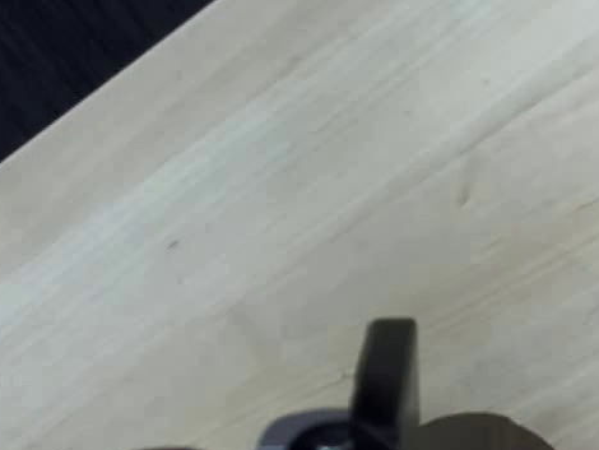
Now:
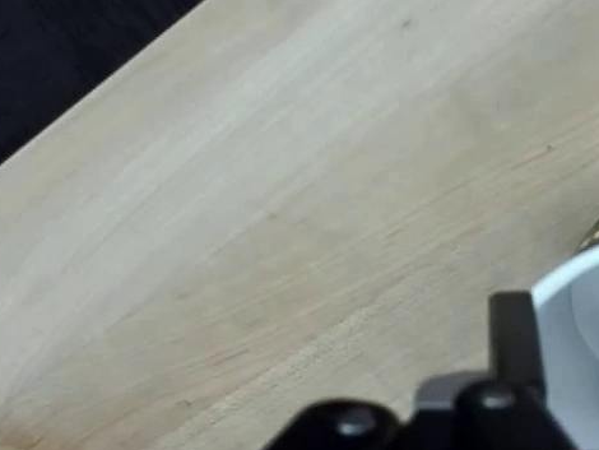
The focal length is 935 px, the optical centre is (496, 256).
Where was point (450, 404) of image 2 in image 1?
on the gripper
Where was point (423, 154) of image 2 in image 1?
[203, 382]
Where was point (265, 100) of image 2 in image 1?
[16, 322]
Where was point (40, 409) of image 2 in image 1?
out of view
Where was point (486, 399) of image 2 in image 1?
on the gripper
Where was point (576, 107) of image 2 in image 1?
hidden
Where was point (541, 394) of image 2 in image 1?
on the gripper
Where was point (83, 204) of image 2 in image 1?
out of view
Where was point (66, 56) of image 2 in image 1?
out of view
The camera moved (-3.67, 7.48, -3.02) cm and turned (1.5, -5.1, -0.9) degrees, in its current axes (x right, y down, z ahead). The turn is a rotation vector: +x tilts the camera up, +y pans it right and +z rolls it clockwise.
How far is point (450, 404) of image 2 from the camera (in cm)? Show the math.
Match in image 1: it moves with the camera, so can't triangulate
Depth by eye ≈ 13.1 cm
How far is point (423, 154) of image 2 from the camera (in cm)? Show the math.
Match in image 1: (203, 382)
Lens distortion: small
Without the rotation = (203, 382) rotated by (-1.5, 5.1, 0.9) degrees = (289, 400)
Parallax in y = 400 - 154 = 246 px
Pixels from centre = 400 - 256 = 144 px
Depth = (focal length · move down - pixels from centre · move ahead) / parallax = (935 · 7.48 - 144 · (-3.02)) / 246 = (6993.8 - (-434.88)) / 246 = 7428.68 / 246 = 30.2 cm
